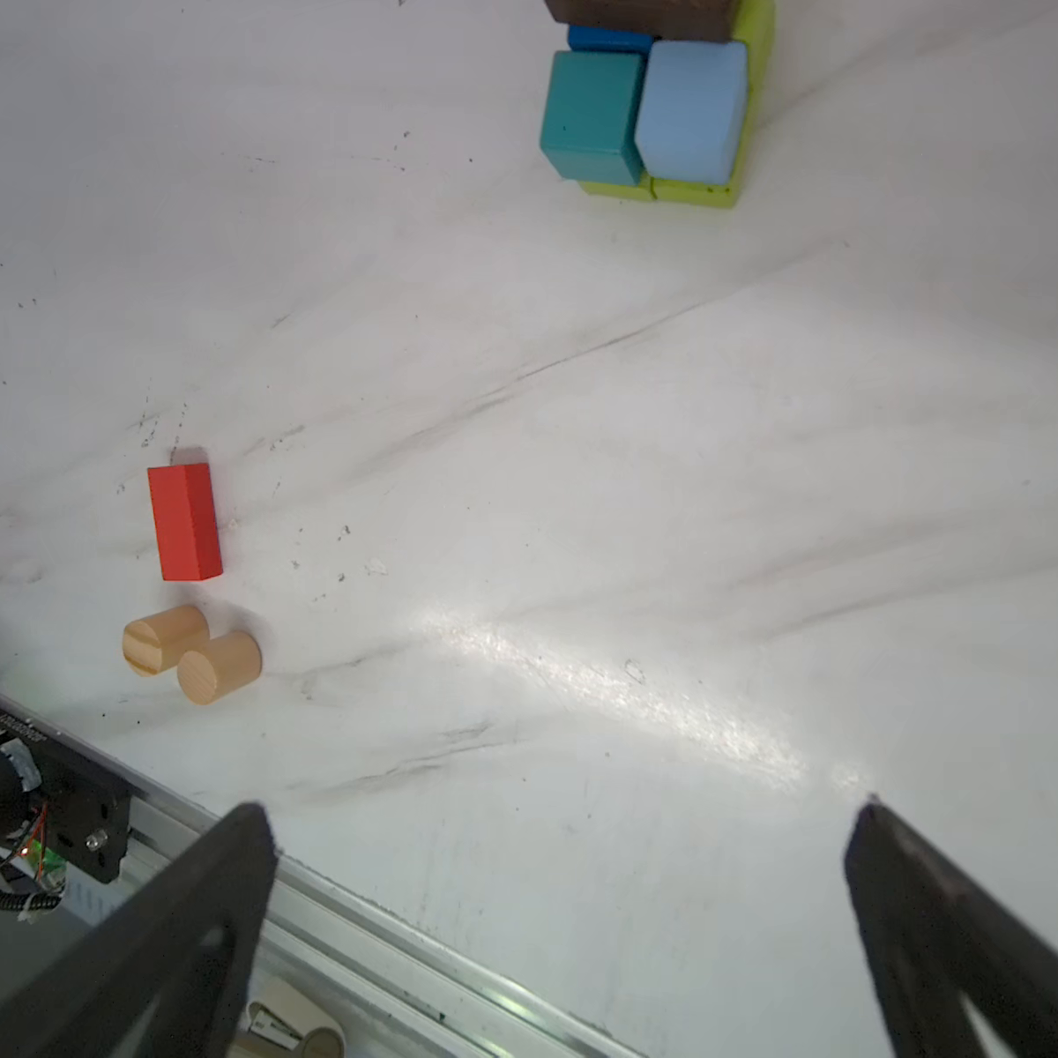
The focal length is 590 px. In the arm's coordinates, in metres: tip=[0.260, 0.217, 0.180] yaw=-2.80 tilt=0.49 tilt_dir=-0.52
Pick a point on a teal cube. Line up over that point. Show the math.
Teal cube: at (585, 119)
Going straight down, the gripper lands at: (681, 587)
Error right in the image ≈ -0.028 m
Error up in the image ≈ 0.159 m
Image right, in the arm's axes = (cos(yaw), sin(yaw)) = (cos(-2.80), sin(-2.80)) = (-0.942, -0.335)
Image up, in the arm's axes = (-sin(yaw), cos(yaw)) = (0.335, -0.942)
Move = error right × image right + error up × image up = -0.028 × (-0.942, -0.335) + 0.159 × (0.335, -0.942) = (0.080, -0.140) m
New position = tip + move = (0.260, 0.217) + (0.080, -0.140) = (0.340, 0.077) m
Distance to move = √(0.080² + (-0.140)²) = 0.161 m
Lined up before moving (within 0.02 m)? 0.161 ≥ 0.02, so no
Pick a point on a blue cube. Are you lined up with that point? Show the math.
Blue cube: at (691, 115)
Going straight down, the gripper lands at: (681, 587)
Error right in the image ≈ 0.006 m
Error up in the image ≈ 0.155 m
Image right, in the arm's axes = (cos(yaw), sin(yaw)) = (cos(-2.80), sin(-2.80)) = (-0.942, -0.335)
Image up, in the arm's axes = (-sin(yaw), cos(yaw)) = (0.335, -0.942)
Move = error right × image right + error up × image up = 0.006 × (-0.942, -0.335) + 0.155 × (0.335, -0.942) = (0.046, -0.148) m
New position = tip + move = (0.260, 0.217) + (0.046, -0.148) = (0.306, 0.069) m
Distance to move = √(0.046² + (-0.148)²) = 0.155 m
Lined up (within 0.02 m)? 0.155 ≥ 0.02, so no
